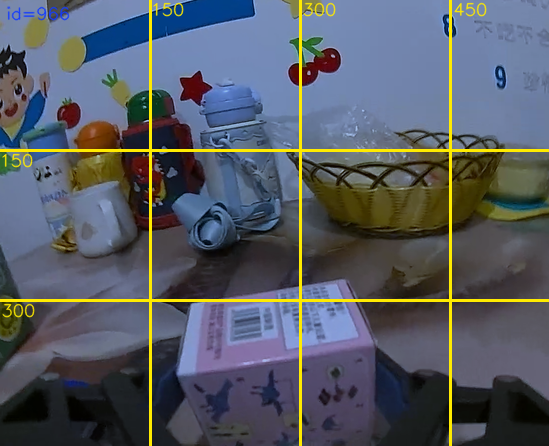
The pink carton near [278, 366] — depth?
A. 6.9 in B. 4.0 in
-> B
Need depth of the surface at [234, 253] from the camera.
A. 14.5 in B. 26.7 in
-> A
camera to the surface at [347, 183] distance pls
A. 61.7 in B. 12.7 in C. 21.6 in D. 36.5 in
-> B
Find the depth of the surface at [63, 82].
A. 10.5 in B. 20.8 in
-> B
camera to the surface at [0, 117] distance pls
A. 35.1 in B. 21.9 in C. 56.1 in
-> B
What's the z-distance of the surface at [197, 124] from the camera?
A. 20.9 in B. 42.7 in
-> A
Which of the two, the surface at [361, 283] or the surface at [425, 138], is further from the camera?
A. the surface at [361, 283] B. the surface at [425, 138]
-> B
